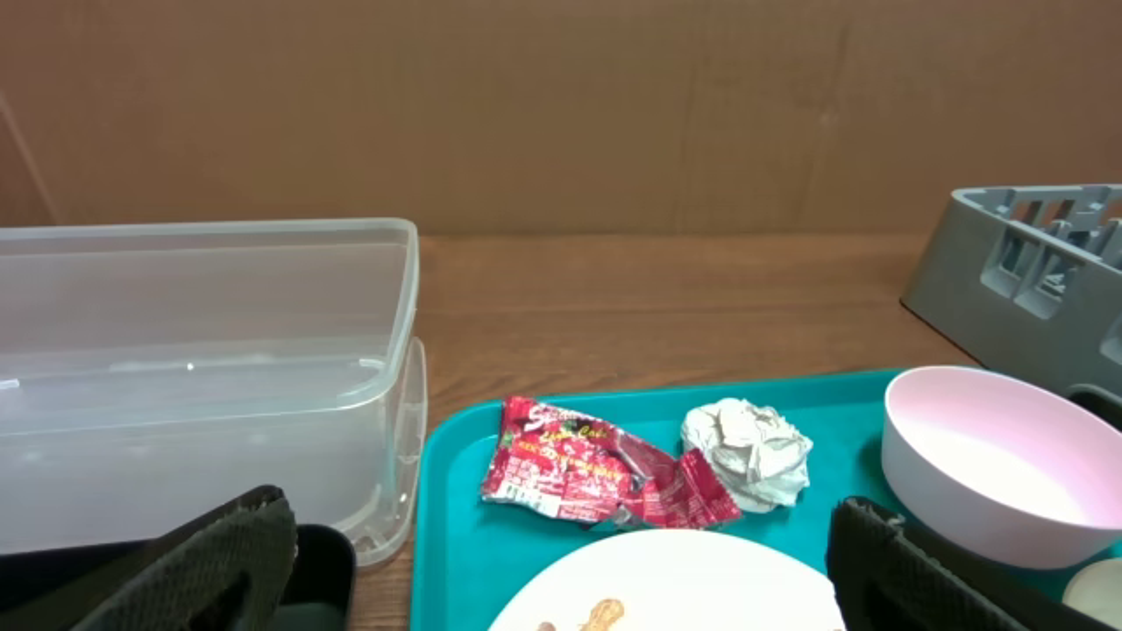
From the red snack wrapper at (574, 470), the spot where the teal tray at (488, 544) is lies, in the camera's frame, 4.3 cm left, 3.1 cm down and 2.3 cm back.
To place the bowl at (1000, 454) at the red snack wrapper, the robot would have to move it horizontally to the left in the image.
